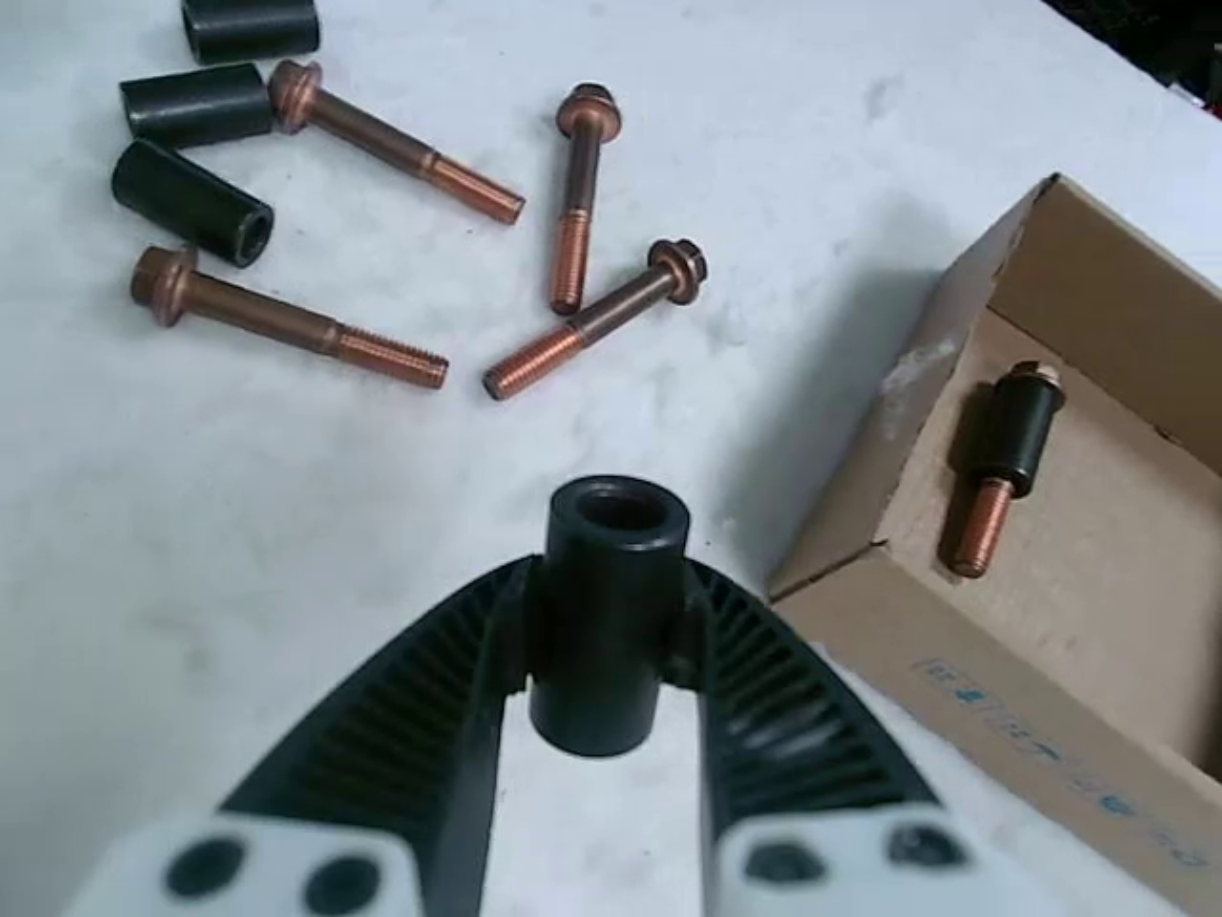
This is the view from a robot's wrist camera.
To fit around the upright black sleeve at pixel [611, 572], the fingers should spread 25 mm.
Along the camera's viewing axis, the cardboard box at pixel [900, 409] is 216 mm out.
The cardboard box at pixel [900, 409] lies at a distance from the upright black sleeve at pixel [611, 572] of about 128 mm.
